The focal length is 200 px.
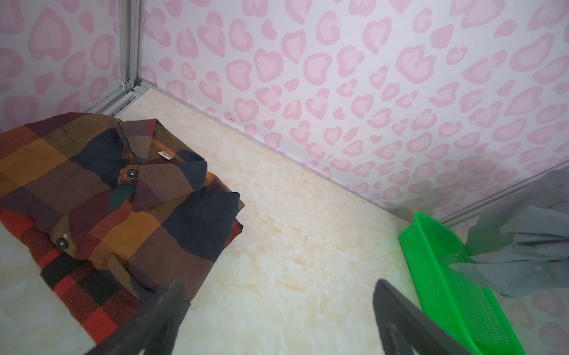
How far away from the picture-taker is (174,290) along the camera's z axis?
8.7cm

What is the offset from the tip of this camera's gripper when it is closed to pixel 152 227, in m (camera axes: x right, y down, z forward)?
(-0.150, 0.006, 0.148)

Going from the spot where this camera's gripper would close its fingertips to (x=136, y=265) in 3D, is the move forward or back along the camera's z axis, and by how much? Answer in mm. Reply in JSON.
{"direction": "forward", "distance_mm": 126}

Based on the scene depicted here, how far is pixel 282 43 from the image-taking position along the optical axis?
45.8cm

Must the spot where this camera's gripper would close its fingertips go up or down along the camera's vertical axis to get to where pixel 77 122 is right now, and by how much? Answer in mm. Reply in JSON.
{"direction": "up", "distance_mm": 124}

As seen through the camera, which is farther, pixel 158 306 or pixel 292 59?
pixel 292 59

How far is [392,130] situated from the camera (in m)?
0.585

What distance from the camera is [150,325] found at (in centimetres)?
7.0

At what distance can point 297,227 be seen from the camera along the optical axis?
0.496 meters

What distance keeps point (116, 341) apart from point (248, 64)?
20.99 inches

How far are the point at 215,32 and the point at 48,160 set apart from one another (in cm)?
38.5

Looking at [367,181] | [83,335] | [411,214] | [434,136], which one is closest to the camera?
[83,335]

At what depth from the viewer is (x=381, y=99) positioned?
52.9 cm

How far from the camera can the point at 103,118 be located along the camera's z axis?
0.302 meters

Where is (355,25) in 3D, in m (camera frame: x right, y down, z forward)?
(0.170, -0.309, 0.429)

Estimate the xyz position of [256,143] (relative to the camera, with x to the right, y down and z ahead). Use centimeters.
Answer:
(-6.2, -9.4, 59.6)

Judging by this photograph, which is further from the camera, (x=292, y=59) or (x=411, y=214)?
(x=411, y=214)

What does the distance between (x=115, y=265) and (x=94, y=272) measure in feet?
0.159

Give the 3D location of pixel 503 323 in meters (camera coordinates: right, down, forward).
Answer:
(0.636, 0.382, 0.556)

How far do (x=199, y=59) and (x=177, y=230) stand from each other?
41.4 cm

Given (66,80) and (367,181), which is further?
(367,181)

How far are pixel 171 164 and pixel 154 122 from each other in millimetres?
103

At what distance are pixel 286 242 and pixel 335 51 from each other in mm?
430

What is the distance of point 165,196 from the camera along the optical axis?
27.2cm

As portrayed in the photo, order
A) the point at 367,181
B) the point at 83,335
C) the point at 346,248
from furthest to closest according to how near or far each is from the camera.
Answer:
the point at 367,181
the point at 346,248
the point at 83,335

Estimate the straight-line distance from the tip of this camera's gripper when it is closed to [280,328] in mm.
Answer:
319

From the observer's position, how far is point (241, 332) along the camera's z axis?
314mm
